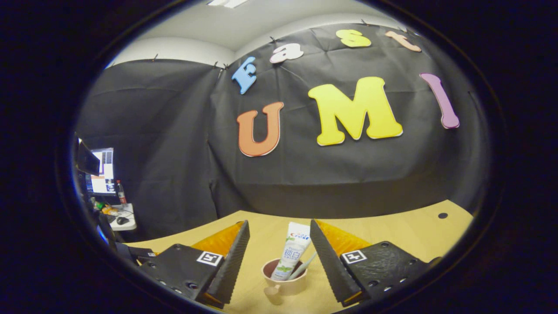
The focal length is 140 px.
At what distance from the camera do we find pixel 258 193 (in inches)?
27.20

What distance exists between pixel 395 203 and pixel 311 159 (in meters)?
0.42

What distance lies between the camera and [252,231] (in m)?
0.50

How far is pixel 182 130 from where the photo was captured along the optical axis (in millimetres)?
869

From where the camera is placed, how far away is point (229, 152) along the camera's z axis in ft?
2.76

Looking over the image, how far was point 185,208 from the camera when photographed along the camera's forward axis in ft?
2.53

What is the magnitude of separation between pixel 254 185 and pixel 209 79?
126.2 cm

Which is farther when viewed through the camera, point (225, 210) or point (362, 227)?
point (225, 210)

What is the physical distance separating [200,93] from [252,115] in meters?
0.70

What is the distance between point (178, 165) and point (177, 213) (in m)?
0.40

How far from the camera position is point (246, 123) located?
2.654 feet

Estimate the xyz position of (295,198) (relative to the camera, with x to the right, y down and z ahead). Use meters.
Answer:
(0.068, 0.187, 0.591)

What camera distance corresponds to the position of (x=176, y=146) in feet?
2.71

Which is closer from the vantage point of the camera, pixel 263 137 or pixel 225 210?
pixel 263 137

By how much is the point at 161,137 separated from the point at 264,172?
85.1 centimetres

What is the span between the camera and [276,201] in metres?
0.64

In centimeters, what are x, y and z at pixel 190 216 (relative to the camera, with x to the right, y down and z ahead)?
(-63.9, 45.5, 77.6)

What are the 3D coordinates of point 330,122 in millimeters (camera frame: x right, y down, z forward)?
(208, -179, 543)

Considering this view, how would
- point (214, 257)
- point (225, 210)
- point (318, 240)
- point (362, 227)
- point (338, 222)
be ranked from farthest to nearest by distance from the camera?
1. point (225, 210)
2. point (338, 222)
3. point (362, 227)
4. point (318, 240)
5. point (214, 257)

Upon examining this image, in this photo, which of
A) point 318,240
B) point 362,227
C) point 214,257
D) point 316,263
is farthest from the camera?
point 362,227

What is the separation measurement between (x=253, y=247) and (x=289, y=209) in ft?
0.90

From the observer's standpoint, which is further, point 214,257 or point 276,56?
point 276,56

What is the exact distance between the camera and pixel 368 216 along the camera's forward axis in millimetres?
443
